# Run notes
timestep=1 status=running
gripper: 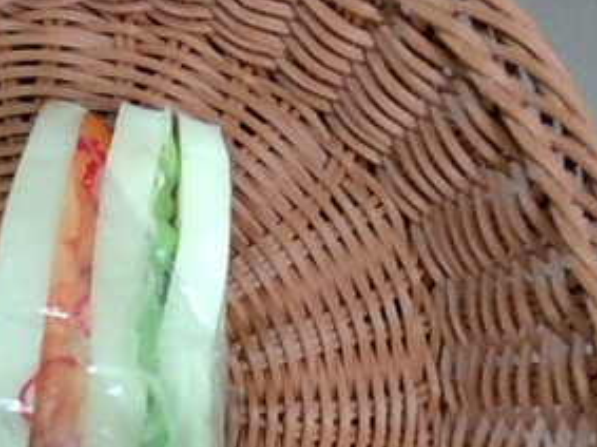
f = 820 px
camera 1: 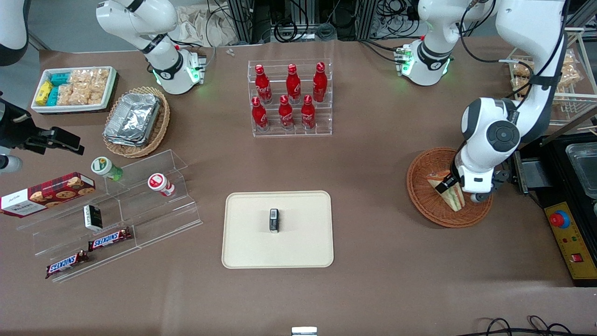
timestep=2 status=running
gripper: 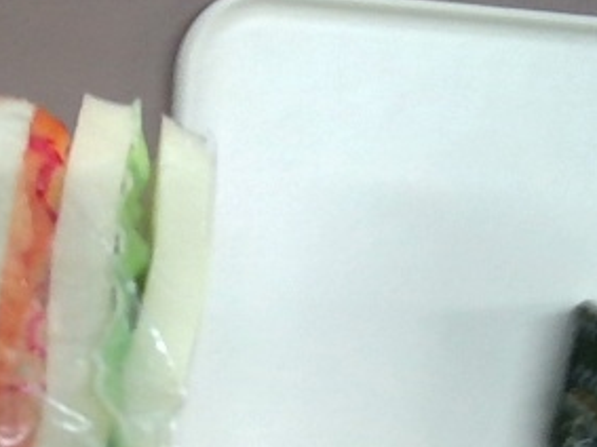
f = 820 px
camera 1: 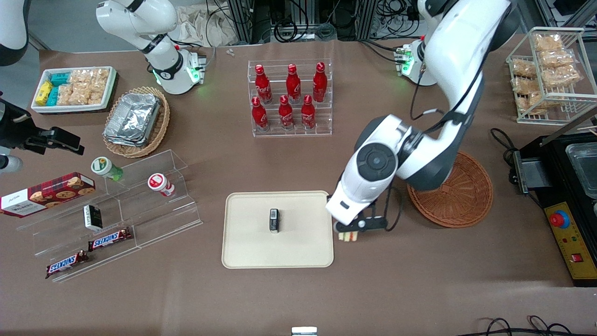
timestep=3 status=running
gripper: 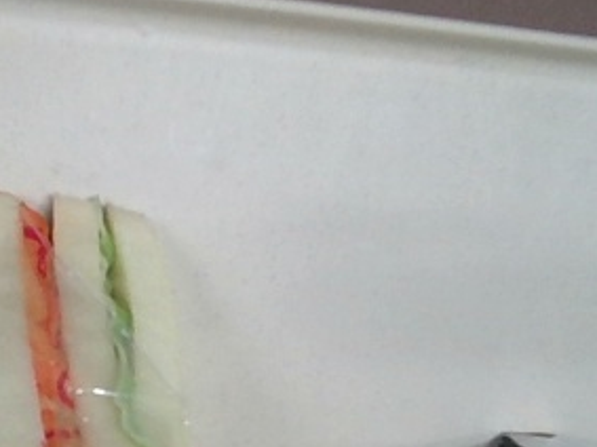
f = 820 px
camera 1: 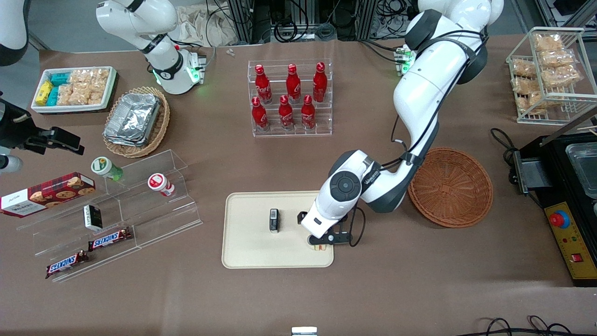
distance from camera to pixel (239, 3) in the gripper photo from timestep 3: 233 millimeters
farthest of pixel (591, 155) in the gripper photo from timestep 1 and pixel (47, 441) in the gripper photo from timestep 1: pixel (591, 155) in the gripper photo from timestep 1
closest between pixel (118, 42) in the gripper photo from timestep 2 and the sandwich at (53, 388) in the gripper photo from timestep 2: the sandwich at (53, 388) in the gripper photo from timestep 2
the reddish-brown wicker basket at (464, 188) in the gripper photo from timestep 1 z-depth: 208 millimeters
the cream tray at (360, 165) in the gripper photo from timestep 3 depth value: 249 millimeters
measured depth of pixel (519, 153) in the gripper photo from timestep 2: 381 millimeters
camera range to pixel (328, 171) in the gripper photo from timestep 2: 363 millimeters
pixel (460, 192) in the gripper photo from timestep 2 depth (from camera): 376 millimeters
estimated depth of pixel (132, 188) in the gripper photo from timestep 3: 227 millimeters
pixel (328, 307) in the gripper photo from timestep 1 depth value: 225 millimeters
